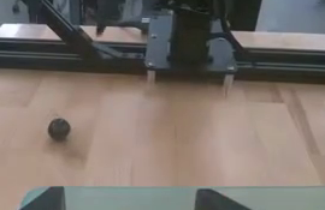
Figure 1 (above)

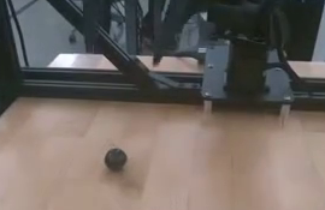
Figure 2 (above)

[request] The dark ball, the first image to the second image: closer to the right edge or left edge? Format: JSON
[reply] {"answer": "right edge"}
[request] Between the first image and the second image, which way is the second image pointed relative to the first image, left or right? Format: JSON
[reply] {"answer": "left"}
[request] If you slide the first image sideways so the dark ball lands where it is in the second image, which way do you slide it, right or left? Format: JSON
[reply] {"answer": "right"}
